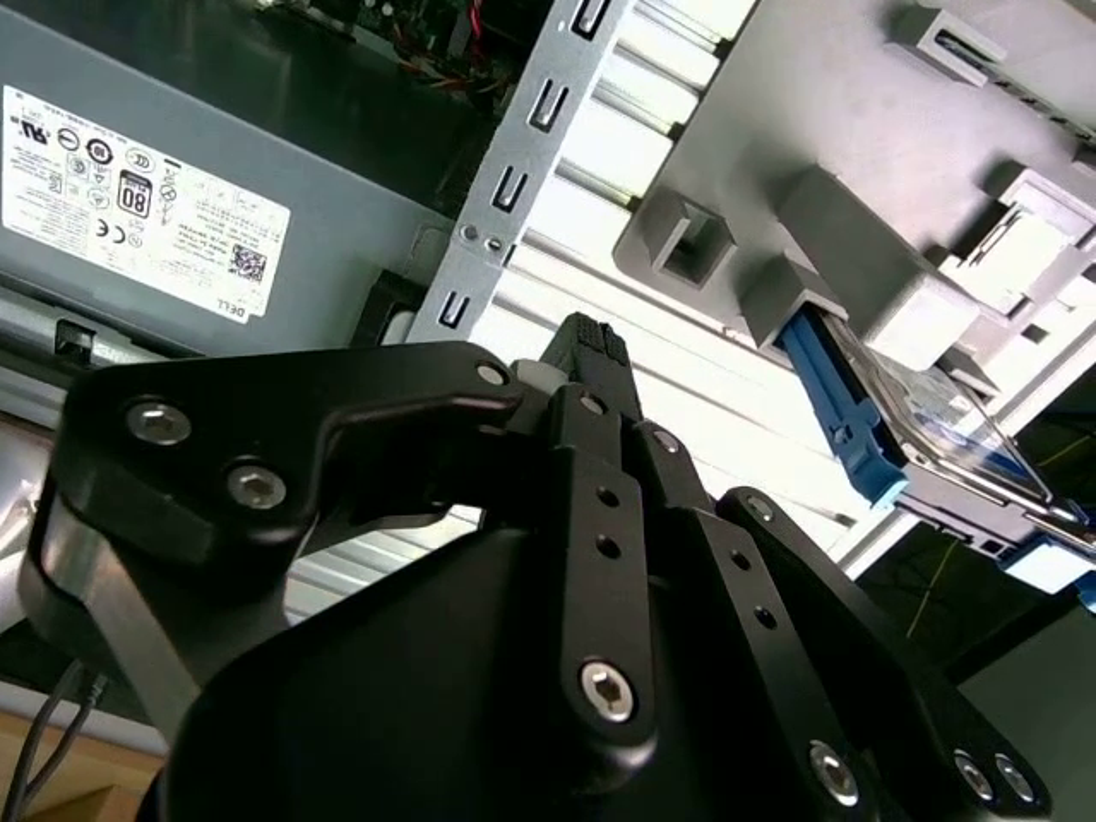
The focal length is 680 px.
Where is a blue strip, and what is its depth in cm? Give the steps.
Pixel: (850, 420)
Endpoints: (819, 421), (866, 399)
Apparent size = sqrt((866 - 819)^2 + (421 - 399)^2) = 52 px
Physical size: about 2.0 cm
Distance = focal length * physical size / apparent size = 680 * 2.0 / 52 = 26.2 cm
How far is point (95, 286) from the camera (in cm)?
20.7
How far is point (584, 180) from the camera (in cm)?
34.1
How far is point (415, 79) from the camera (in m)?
0.293
